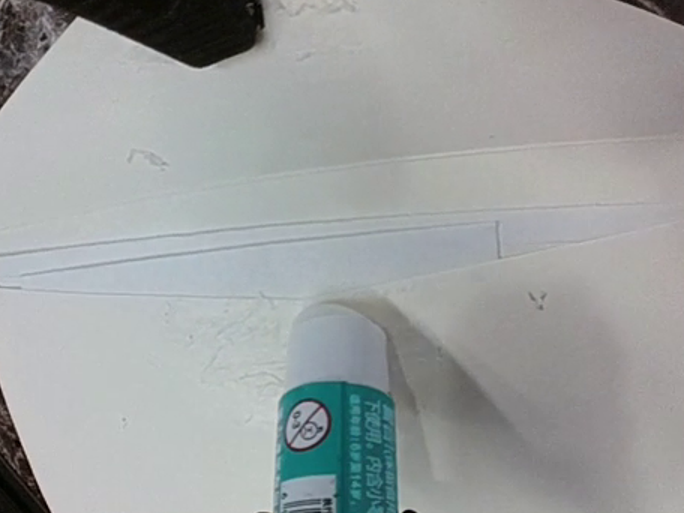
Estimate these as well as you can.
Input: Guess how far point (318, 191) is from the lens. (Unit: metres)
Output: 0.111 metres
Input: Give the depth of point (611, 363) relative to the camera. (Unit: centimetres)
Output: 10.9 centimetres
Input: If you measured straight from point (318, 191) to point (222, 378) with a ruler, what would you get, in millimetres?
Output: 53 millimetres
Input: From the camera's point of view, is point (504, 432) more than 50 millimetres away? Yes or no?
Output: yes
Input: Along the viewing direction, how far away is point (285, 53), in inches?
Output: 4.2 inches
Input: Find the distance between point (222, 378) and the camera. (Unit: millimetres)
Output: 125 millimetres
